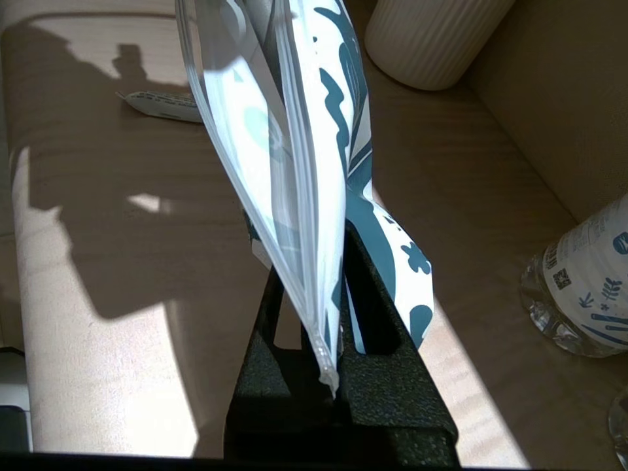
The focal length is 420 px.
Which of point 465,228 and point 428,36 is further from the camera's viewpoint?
point 428,36

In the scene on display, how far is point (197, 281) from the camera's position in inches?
8.12

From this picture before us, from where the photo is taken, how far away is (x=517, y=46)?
0.33 metres

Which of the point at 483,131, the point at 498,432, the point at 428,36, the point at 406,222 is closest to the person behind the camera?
the point at 498,432

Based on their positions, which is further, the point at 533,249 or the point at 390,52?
the point at 390,52

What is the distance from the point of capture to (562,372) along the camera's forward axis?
24.4 cm

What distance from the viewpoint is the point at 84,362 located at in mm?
174

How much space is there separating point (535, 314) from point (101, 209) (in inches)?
9.84

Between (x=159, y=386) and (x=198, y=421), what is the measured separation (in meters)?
0.02

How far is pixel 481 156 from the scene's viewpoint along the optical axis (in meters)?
0.33

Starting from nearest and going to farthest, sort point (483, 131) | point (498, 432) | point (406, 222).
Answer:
point (498, 432), point (406, 222), point (483, 131)

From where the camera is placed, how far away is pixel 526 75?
0.33 meters

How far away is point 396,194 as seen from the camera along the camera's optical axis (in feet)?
0.92

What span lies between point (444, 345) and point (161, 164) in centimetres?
18.6

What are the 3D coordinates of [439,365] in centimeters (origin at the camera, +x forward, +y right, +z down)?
(22.2, 6.4, 6.7)

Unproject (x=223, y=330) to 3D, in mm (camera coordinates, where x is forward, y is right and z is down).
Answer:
(197, -43, 45)

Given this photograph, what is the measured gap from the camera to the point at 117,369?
0.17 metres

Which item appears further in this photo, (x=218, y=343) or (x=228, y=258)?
(x=228, y=258)

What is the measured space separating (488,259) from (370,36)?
0.20 meters

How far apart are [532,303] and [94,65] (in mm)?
308

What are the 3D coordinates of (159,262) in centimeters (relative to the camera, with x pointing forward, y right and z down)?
(20.6, -7.7, 1.4)

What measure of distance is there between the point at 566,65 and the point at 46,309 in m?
0.36

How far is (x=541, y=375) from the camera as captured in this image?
239mm
